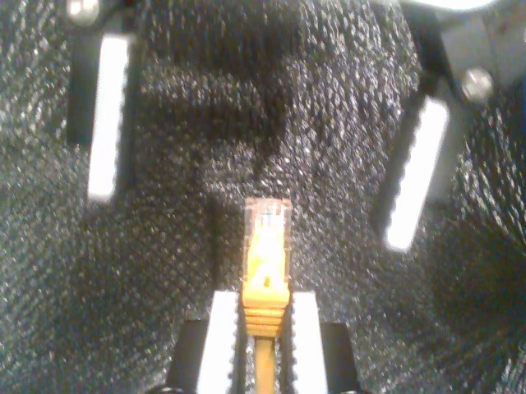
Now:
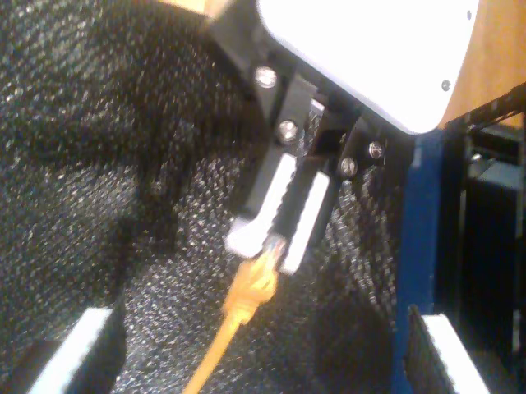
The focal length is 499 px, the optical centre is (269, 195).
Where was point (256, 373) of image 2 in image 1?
[365, 321]
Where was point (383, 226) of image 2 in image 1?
[499, 128]
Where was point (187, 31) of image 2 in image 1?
out of view
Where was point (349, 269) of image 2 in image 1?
[463, 188]
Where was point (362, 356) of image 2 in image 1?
[493, 289]
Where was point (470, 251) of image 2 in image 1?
out of view
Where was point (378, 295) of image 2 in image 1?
[504, 213]
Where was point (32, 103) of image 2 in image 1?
[61, 54]
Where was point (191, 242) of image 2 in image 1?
[265, 184]
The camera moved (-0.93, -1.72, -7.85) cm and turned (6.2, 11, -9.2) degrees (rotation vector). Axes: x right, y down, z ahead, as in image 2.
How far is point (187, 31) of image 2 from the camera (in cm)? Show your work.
Same point in image 1: out of view, so can't triangulate
Depth ≈ 50.6 cm
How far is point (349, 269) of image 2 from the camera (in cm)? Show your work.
Same point in image 1: (463, 188)
Lens distortion: small
Corrected for the turn = (463, 188) rotated by (-6.2, -11, 9.2) degrees = (355, 263)
Parallax in x = 355 − 349 = 6 px, too small to triangulate
Depth ≈ 53.9 cm
